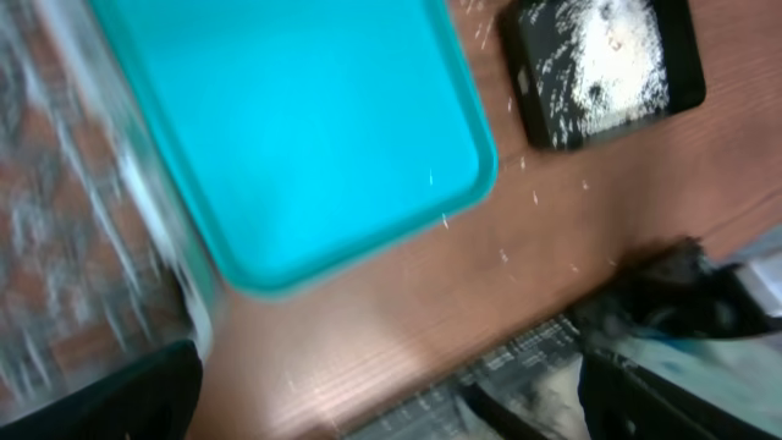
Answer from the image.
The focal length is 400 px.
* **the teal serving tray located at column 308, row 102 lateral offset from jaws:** left by 8 centimetres
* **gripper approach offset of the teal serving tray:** 32 centimetres
